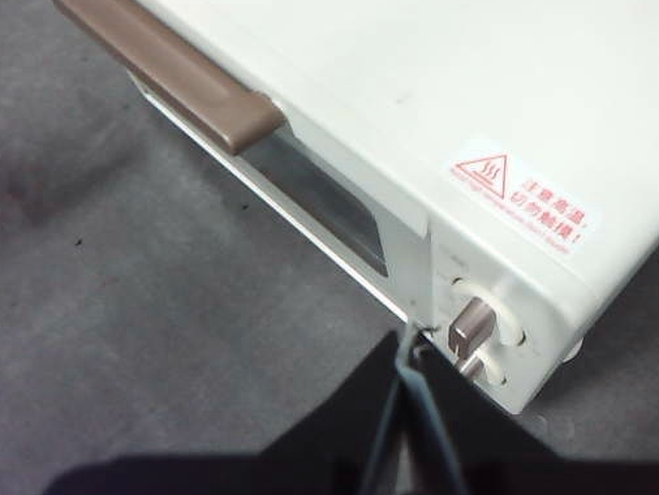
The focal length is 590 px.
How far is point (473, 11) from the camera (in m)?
0.25
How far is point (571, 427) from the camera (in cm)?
35.9
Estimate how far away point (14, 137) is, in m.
0.47
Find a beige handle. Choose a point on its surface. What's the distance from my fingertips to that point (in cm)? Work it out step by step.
Where the fingertips would meet: pixel (407, 344), depth ≈ 13.4 cm
Beige handle: pixel (236, 116), depth ≈ 23.5 cm
Ahead = object depth - fingertip depth = 23.5 - 13.4 = 10.1 cm
Right of the fingertips ≈ -6.8 cm
Down from the fingertips ≈ -7.2 cm
Total distance = √(ahead² + right² + down²) = √(10.1² + (-6.8)² + (-7.2)²) = 14.1 cm
